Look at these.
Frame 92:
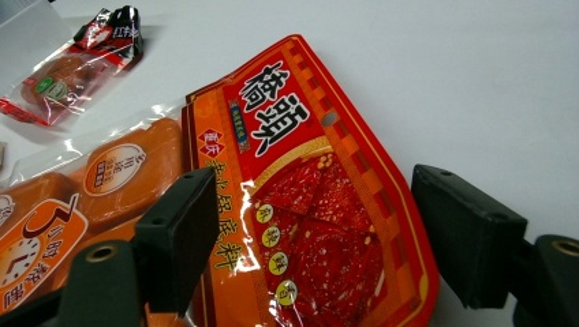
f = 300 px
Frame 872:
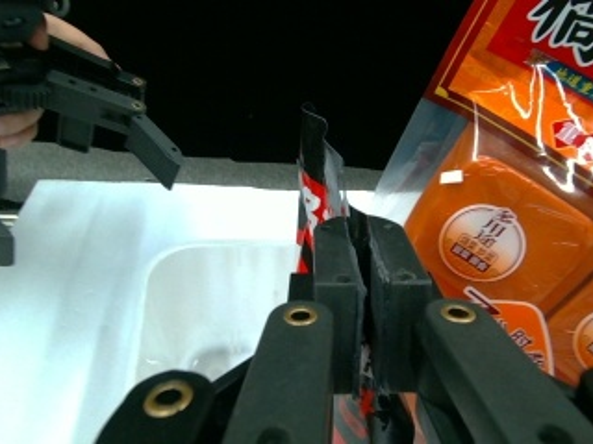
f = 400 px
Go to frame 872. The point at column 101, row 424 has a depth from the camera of 23 cm.
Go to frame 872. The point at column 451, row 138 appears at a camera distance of 17 cm.
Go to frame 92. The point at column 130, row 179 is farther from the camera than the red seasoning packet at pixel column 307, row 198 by 3 cm.
